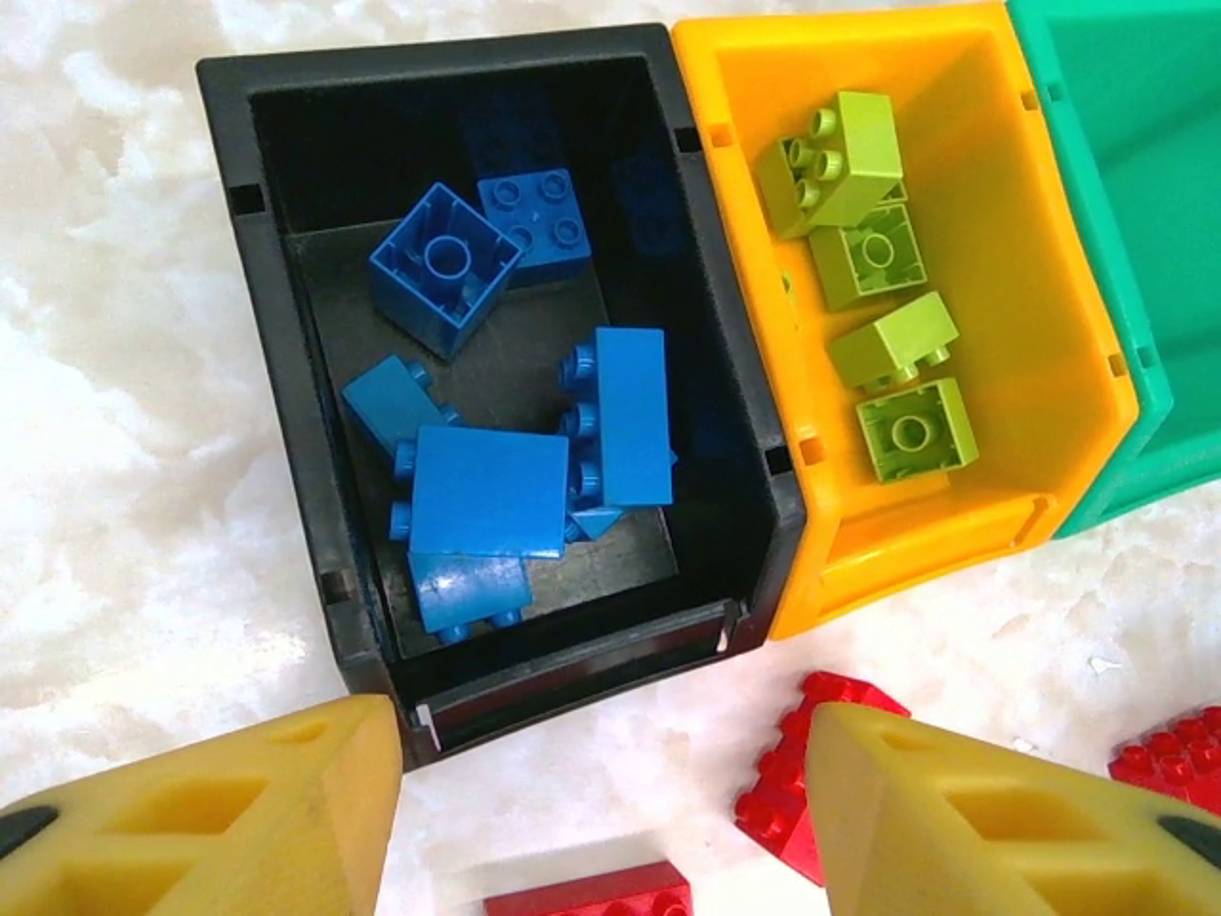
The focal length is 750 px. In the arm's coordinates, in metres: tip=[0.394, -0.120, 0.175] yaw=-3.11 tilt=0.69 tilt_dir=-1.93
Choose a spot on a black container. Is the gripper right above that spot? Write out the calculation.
Black container: at (332, 142)
Going straight down, the gripper lands at: (471, 658)
Offset right in the image ≈ -0.045 m
Offset up in the image ≈ 0.135 m
Image right, in the arm's axes = (cos(yaw), sin(yaw)) = (cos(-3.11), sin(-3.11)) = (-1.000, -0.032)
Image up, in the arm's axes = (-sin(yaw), cos(yaw)) = (0.032, -1.000)
Move = offset right · image right + offset up · image up = -0.045 · (-1.000, -0.032) + 0.135 · (0.032, -1.000) = (0.049, -0.134) m
Target = tip + move = (0.394, -0.120) + (0.049, -0.134) = (0.443, -0.254) m
Distance to move = √(0.049² + (-0.134)²) = 0.143 m
Lined up (within 0.02 m)? 0.143 ≥ 0.02, so no
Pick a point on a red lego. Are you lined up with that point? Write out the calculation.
Red lego: at (769, 811)
Going straight down, the gripper lands at: (471, 658)
Offset right in the image ≈ 0.099 m
Offset up in the image ≈ -0.052 m
Image right, in the arm's axes = (cos(yaw), sin(yaw)) = (cos(-3.11), sin(-3.11)) = (-1.000, -0.032)
Image up, in the arm's axes = (-sin(yaw), cos(yaw)) = (0.032, -1.000)
Move = offset right · image right + offset up · image up = 0.099 · (-1.000, -0.032) + (-0.052) · (0.032, -1.000) = (-0.101, 0.049) m
Target = tip + move = (0.394, -0.120) + (-0.101, 0.049) = (0.293, -0.071) m
Distance to move = √((-0.101)² + 0.049²) = 0.112 m
Lined up (within 0.02 m)? 0.112 ≥ 0.02, so no
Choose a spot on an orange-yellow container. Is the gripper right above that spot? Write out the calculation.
Orange-yellow container: at (1036, 363)
Going straight down, the gripper lands at: (471, 658)
Offset right in the image ≈ 0.180 m
Offset up in the image ≈ 0.094 m
Image right, in the arm's axes = (cos(yaw), sin(yaw)) = (cos(-3.11), sin(-3.11)) = (-1.000, -0.032)
Image up, in the arm's axes = (-sin(yaw), cos(yaw)) = (0.032, -1.000)
Move = offset right · image right + offset up · image up = 0.180 · (-1.000, -0.032) + 0.094 · (0.032, -1.000) = (-0.177, -0.100) m
Target = tip + move = (0.394, -0.120) + (-0.177, -0.100) = (0.217, -0.220) m
Distance to move = √((-0.177)² + (-0.100)²) = 0.203 m
Lined up (within 0.02 m)? 0.203 ≥ 0.02, so no
